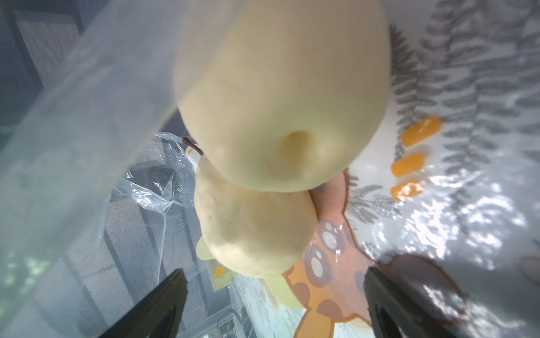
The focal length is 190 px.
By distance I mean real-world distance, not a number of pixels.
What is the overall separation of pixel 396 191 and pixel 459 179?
22 mm

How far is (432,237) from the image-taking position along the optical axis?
7.3 centimetres

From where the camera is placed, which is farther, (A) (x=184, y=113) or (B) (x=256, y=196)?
(B) (x=256, y=196)

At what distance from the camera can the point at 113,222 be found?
19.08 inches

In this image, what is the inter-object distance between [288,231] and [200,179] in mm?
55

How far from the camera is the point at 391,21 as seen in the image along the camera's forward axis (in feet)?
0.232

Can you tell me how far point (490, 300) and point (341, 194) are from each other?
6.3 cm

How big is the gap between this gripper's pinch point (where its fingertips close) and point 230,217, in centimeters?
3.6

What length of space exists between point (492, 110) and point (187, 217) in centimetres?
63.6

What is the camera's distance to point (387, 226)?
0.088 meters

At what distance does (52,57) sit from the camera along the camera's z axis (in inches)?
14.24

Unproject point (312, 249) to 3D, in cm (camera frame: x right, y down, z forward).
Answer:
(3.1, 5.8, 14.8)

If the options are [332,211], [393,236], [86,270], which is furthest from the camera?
[86,270]

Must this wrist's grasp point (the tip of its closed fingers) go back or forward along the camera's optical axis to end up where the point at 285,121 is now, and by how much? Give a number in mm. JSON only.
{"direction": "back", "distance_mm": 35}

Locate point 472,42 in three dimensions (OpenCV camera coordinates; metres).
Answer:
(0.057, -0.034, 0.054)

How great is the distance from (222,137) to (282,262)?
0.236 ft

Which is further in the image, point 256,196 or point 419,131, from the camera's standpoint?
point 256,196

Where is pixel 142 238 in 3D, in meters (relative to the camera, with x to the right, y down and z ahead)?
(-0.366, 0.178, 0.532)

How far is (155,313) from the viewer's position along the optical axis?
0.239 ft

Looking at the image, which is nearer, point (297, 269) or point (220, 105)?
point (220, 105)

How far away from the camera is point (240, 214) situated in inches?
3.75

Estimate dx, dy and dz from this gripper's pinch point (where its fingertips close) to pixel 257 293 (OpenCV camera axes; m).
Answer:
(-0.028, 0.155, 0.242)

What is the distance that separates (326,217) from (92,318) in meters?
0.765

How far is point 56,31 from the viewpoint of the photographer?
13.99 inches

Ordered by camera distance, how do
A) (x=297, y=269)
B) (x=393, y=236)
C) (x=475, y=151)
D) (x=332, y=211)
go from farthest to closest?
(x=297, y=269) → (x=332, y=211) → (x=393, y=236) → (x=475, y=151)

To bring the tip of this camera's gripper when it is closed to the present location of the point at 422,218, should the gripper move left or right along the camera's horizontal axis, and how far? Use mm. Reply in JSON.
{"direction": "right", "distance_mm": 59}

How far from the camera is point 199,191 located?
0.102 meters
